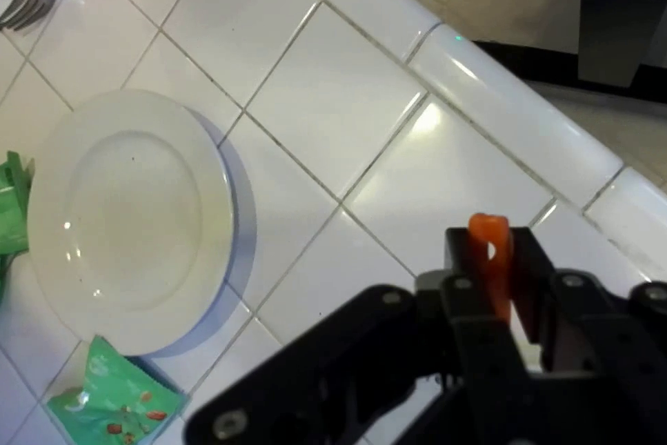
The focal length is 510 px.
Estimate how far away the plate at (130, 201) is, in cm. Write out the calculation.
True span ≈ 21.0 cm
Edges: (130, 90), (130, 354)
Span in pixels = 354 - 90 = 264 px
Depth = focal length * true span / span in pixels = 510 * 21.0 / 264 = 40.6 cm
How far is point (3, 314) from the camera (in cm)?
47.5
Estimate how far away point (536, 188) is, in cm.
33.0
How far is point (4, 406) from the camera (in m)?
0.47
